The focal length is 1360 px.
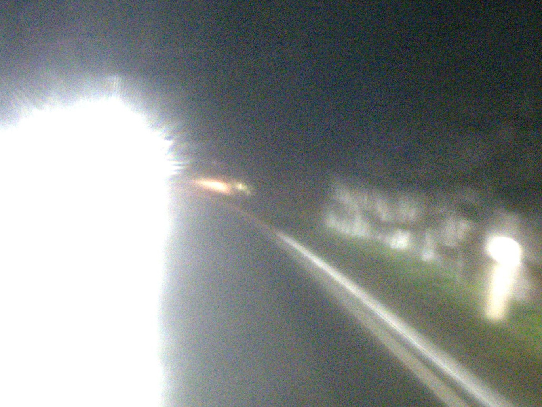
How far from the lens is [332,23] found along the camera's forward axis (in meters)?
62.5

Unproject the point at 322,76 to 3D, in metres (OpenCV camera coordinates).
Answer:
(2.66, -6.56, 70.51)

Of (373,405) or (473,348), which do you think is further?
(473,348)

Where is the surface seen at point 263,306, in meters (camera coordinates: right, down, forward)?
(-0.09, 1.12, 14.95)

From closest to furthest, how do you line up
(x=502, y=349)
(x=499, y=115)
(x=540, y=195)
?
(x=502, y=349), (x=540, y=195), (x=499, y=115)

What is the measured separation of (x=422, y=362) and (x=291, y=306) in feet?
14.3

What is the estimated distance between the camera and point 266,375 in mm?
10126

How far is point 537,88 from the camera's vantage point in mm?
13813

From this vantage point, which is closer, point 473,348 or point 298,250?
point 473,348

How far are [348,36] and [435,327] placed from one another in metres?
50.9

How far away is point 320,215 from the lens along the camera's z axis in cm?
3428

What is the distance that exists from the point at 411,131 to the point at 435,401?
13378 mm

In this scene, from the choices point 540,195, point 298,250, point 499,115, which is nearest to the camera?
point 540,195

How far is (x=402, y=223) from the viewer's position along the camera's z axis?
21480 millimetres

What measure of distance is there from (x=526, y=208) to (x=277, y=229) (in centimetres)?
2194

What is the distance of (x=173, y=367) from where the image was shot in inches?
404

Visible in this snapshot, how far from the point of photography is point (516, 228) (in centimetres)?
1166

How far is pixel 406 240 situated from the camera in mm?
19986

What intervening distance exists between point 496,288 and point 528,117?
1.74 meters

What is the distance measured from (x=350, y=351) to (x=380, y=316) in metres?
2.58

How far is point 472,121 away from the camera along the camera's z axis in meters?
16.7

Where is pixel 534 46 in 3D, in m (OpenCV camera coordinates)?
(2.75, -1.63, 14.25)
